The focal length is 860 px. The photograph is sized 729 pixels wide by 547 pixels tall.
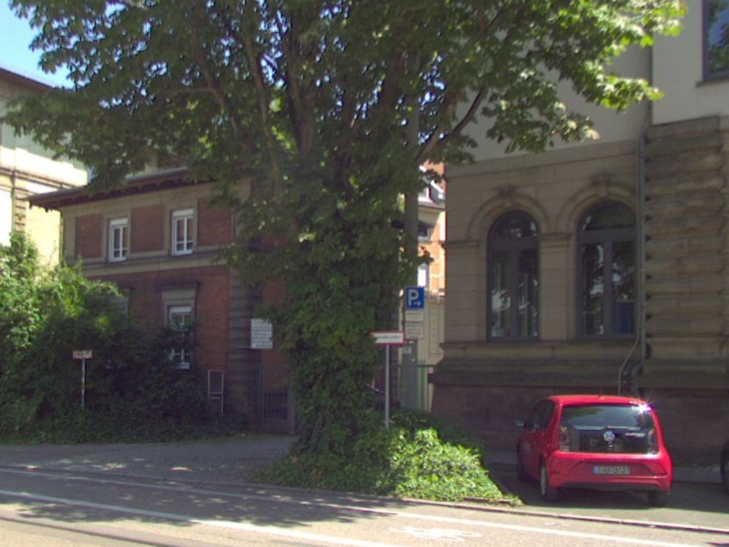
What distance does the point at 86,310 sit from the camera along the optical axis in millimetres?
19607

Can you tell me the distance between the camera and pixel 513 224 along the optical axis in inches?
912

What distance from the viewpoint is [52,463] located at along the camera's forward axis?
15223mm

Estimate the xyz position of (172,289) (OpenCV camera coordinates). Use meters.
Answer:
(-5.61, 0.44, 24.63)

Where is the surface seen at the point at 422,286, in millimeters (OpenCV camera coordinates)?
(1053, 271, 16941)

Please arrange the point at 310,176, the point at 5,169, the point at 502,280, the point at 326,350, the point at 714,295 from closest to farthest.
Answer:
the point at 310,176, the point at 326,350, the point at 714,295, the point at 502,280, the point at 5,169

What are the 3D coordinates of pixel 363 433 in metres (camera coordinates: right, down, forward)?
(-0.04, 2.49, 13.80)

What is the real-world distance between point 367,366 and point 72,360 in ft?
29.6

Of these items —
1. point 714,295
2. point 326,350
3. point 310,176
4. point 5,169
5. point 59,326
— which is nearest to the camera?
point 310,176

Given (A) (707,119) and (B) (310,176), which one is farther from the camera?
(A) (707,119)

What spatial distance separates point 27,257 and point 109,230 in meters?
5.39

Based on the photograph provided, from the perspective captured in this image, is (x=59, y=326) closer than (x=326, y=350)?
No

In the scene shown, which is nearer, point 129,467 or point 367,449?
point 367,449

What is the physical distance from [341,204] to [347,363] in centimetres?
250

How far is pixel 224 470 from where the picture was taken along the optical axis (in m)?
14.4

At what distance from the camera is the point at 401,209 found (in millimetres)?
13795

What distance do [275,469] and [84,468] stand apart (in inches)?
144

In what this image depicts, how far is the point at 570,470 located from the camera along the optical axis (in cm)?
1202

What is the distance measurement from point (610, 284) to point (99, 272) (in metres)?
14.8

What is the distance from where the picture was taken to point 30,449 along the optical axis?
57.2 ft

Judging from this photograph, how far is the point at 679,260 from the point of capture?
58.2 ft

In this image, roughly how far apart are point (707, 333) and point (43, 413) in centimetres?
1460

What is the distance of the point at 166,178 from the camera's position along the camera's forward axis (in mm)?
24748
